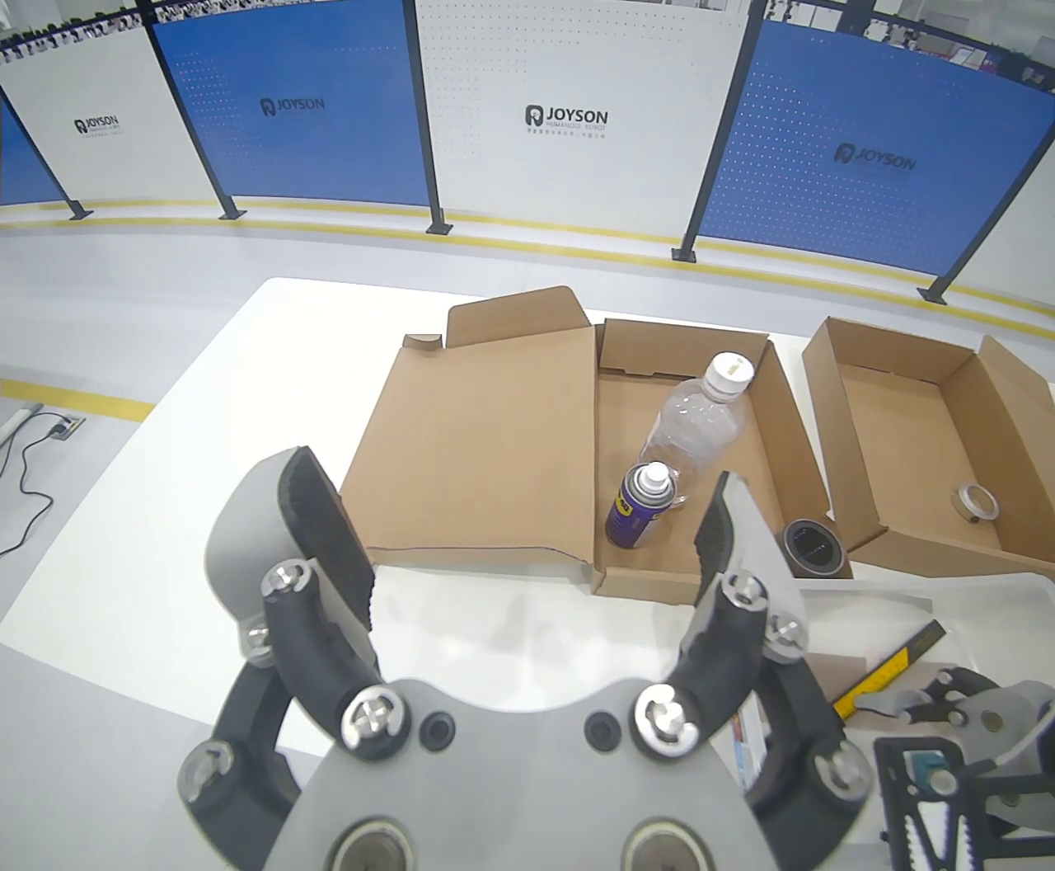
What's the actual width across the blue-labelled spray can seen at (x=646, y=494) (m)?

0.038 meters

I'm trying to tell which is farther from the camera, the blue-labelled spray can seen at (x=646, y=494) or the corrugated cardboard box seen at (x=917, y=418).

the corrugated cardboard box

